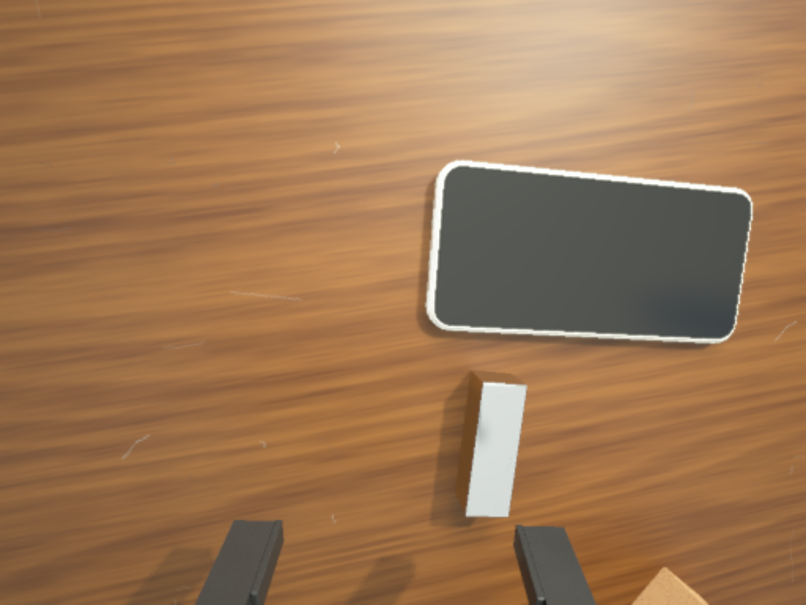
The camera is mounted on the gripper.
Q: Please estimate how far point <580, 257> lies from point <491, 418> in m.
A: 0.078
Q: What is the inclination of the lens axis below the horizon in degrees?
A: 80
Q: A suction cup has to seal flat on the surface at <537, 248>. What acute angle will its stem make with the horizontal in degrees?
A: 90
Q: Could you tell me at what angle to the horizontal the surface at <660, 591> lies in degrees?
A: 90
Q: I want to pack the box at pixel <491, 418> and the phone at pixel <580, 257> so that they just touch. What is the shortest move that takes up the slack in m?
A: 0.018
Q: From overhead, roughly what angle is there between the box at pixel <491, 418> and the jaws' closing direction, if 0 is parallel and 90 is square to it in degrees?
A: 85
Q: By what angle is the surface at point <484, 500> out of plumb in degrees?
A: 90
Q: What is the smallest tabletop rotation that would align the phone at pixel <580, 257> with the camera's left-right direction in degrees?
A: 4
